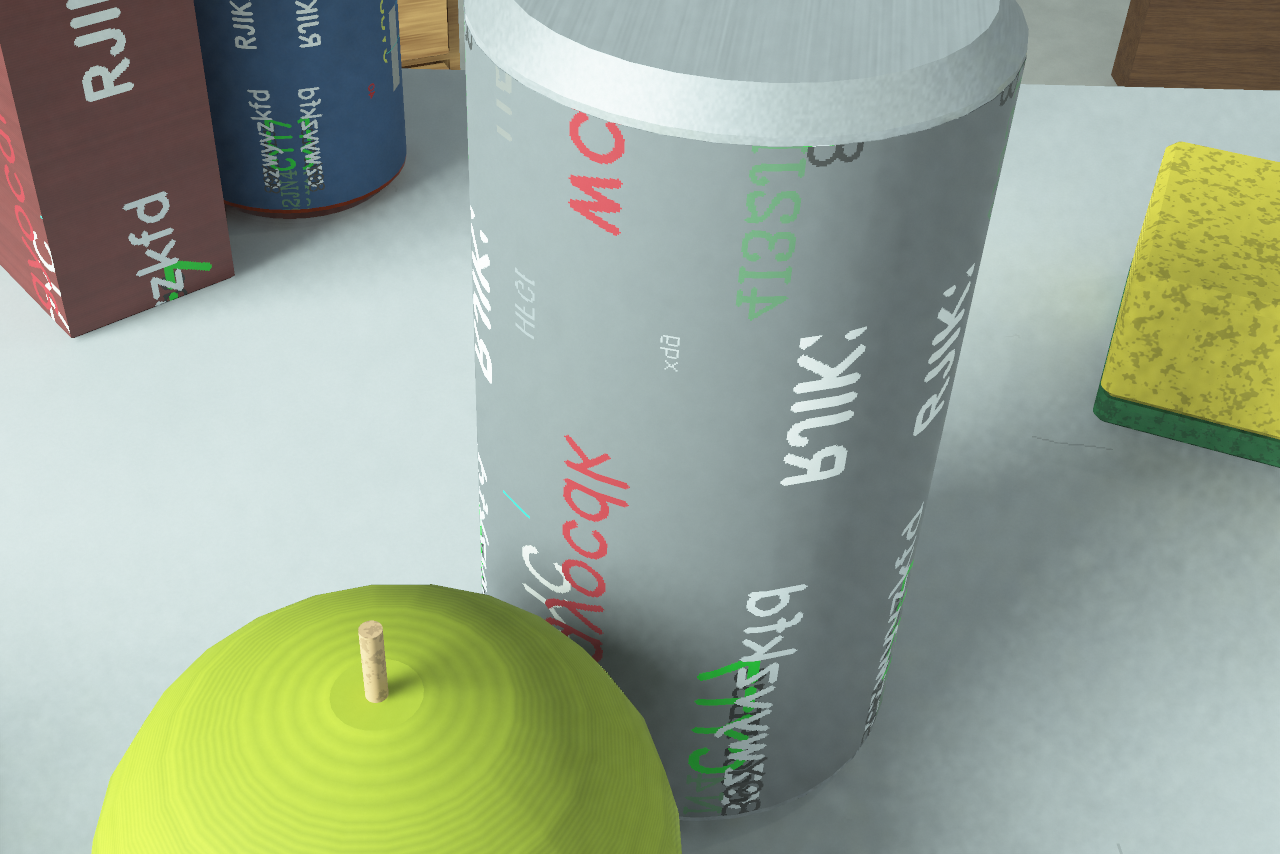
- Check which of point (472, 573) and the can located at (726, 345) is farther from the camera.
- point (472, 573)
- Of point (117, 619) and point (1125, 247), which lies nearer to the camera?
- point (117, 619)
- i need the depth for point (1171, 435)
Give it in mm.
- 304 mm
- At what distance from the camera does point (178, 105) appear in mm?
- 303 mm
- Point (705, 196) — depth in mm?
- 157 mm
